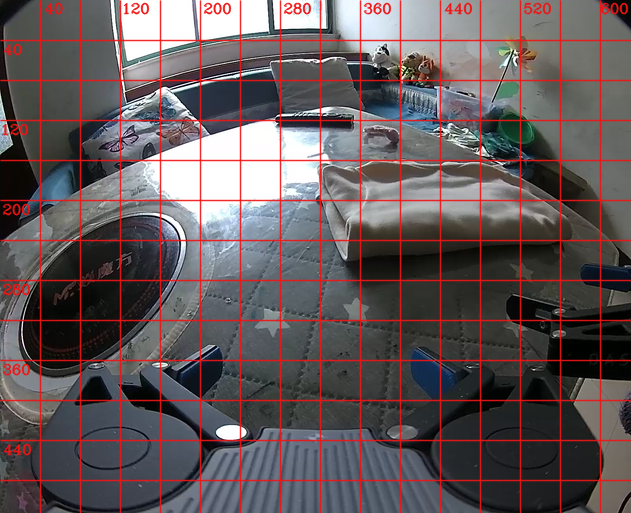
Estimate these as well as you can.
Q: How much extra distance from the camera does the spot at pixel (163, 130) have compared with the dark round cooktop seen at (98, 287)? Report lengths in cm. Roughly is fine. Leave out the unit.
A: 100
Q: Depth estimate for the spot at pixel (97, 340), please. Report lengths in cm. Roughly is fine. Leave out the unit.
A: 19
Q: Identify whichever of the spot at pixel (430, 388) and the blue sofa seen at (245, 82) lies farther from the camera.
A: blue sofa seen at (245, 82)
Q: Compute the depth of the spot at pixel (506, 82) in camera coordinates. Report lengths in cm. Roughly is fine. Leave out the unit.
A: 115
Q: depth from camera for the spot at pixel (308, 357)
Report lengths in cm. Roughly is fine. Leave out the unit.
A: 18
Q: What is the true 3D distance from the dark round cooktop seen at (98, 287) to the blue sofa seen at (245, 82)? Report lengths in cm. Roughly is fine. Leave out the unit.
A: 186
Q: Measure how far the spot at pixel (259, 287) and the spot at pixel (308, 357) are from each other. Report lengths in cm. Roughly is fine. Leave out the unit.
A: 7
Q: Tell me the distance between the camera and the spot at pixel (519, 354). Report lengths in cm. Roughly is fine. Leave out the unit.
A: 17
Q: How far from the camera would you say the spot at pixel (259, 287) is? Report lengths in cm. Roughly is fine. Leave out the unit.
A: 23
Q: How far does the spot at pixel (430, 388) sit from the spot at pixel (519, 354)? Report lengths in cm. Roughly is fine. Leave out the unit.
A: 12
